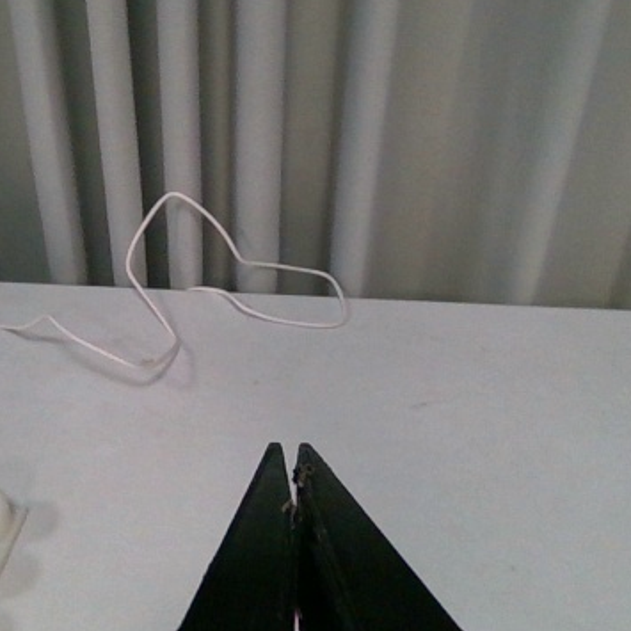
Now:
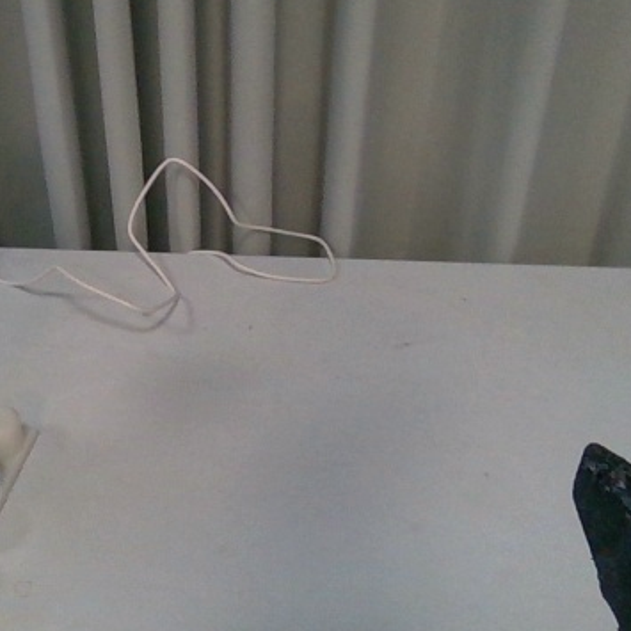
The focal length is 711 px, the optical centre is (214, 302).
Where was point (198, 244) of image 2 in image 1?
[200, 279]
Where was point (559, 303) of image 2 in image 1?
[584, 352]
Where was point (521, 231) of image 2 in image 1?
[543, 269]
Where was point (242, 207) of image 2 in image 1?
[247, 241]
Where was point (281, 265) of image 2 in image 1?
[288, 306]
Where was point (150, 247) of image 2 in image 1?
[149, 283]
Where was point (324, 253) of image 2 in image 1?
[334, 292]
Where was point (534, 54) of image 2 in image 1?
[563, 86]
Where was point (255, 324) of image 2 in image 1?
[260, 377]
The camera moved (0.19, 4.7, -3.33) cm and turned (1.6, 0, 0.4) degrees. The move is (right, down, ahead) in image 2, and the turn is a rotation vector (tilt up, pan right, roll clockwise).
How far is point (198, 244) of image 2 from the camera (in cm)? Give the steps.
Same point in image 1: (200, 279)
Lens distortion: small
Corrected for the turn = (200, 279) rotated by (-1.6, 0, -0.4) degrees = (200, 299)
Shift in y = 299 - 244 = 55 px
Pixels from centre = 299 - 302 = -3 px
Depth = (focal length * move down - pixels from centre * move ahead) / shift = (711 * 4.7 - (-3) * (-3.33)) / 55 = (3341.7 - 9.99) / 55 = 3331.71 / 55 = 60.6 cm
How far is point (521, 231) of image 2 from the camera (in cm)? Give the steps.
Same point in image 1: (543, 269)
Lens distortion: small
Corrected for the turn = (543, 269) rotated by (-1.6, 0, -0.4) degrees = (543, 287)
Shift in y = 287 - 231 = 56 px
Pixels from centre = 287 - 302 = -15 px
Depth = (focal length * move down - pixels from centre * move ahead) / shift = (711 * 4.7 - (-15) * (-3.33)) / 56 = (3341.7 - 49.95) / 56 = 3291.75 / 56 = 58.8 cm
